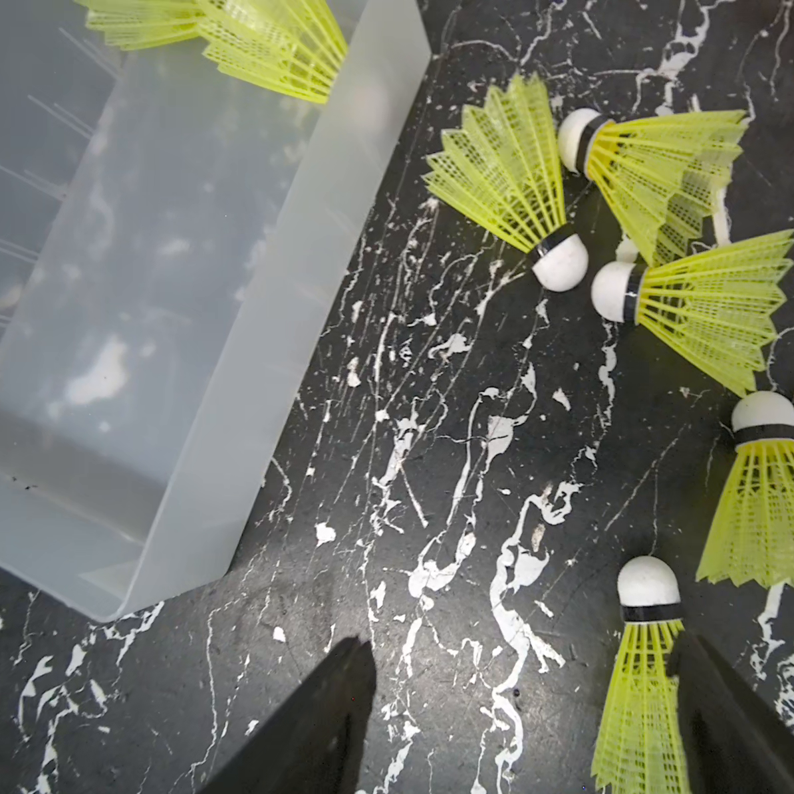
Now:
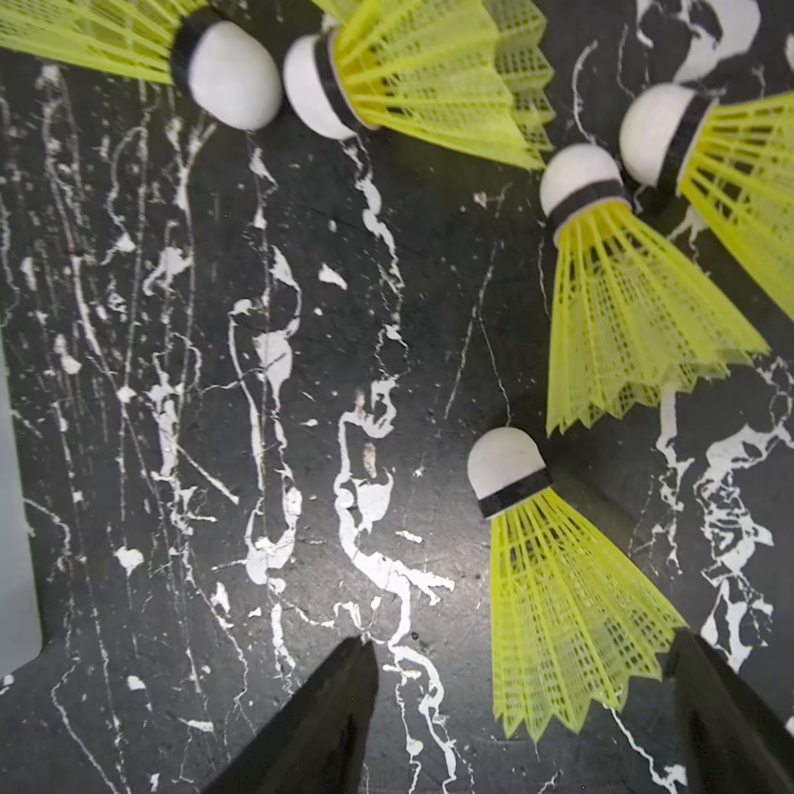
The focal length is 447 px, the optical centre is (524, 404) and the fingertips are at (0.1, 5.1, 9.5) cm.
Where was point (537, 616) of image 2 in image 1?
[643, 716]
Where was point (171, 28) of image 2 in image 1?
[547, 230]
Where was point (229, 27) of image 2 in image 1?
[576, 238]
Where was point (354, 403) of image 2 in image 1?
[543, 491]
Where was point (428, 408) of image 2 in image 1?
[595, 518]
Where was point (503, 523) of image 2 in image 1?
[635, 631]
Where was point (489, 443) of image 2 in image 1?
[646, 566]
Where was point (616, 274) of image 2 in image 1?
[792, 495]
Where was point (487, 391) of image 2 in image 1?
[643, 523]
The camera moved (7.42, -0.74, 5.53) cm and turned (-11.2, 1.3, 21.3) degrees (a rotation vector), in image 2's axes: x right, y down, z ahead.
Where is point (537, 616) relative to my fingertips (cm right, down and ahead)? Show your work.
Match in image 1: (643, 716)
Lens distortion: small
Corrected for the turn = (643, 716) rotated by (11.2, -1.3, -21.3) degrees = (701, 547)
Shift in x = 701 − 537 = 164 px
Pixels from centre = 701 − 524 = 177 px
Depth = (focal length × move right − pixels from centre × move ahead) ÷ shift = (447 × 7.42 − 177 × 5.53) ÷ 164 = (3316.74 − 978.81) ÷ 164 = 2337.93 ÷ 164 = 14.3 cm
Right of the camera ≈ 0.4 cm
Down from the camera ≈ 6.3 cm
From the fingertips = (right, down, depth) − fingertips = (0.4, 6.3, 14.3) − (0.1, 5.1, 9.5) = (0.3, 1.2, 4.8) cm
Between the fingers? no
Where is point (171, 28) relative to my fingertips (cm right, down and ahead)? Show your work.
Match in image 1: (547, 230)
Lens distortion: small
Corrected for the turn = (547, 230) rotated by (11.2, -1.3, -21.3) degrees = (450, 127)
Shift in x = 450 − 171 = 279 px
Pixels from centre = 450 − 524 = -74 px
Depth = (focal length × move right − pixels from centre × move ahead) ÷ shift = (447 × 7.42 − (-74) × 5.53) ÷ 279 = (3316.74 − (-409.22)) ÷ 279 = 3725.96 ÷ 279 = 13.4 cm
Right of the camera ≈ -10.6 cm
Down from the camera ≈ -10.6 cm
From the fingertips = (right, down, depth) − fingertips = (-10.6, -10.6, 13.4) − (0.1, 5.1, 9.5) = (-10.7, -15.7, 3.9) cm
Between the fingers? no
